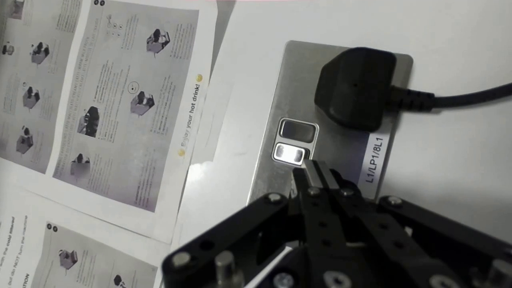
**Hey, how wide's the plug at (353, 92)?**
around 44mm

